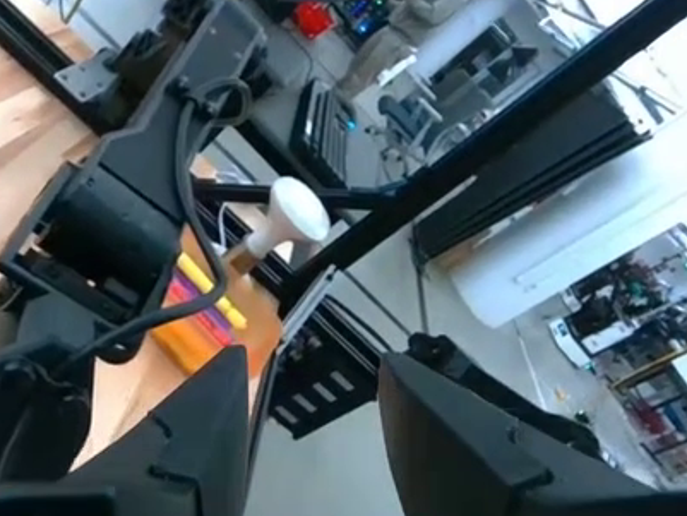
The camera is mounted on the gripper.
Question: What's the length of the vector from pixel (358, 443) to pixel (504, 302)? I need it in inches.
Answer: I'd say 99.2 in.

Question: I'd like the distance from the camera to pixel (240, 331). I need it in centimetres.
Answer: It's roughly 66.6 cm from the lens.

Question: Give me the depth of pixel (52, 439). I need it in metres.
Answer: Roughly 0.213 m.

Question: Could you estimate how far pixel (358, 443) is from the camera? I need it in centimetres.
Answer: Somewhere near 235.5 cm.

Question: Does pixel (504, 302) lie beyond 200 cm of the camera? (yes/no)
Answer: Yes.

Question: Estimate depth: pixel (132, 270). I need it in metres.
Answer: It's about 0.276 m away.

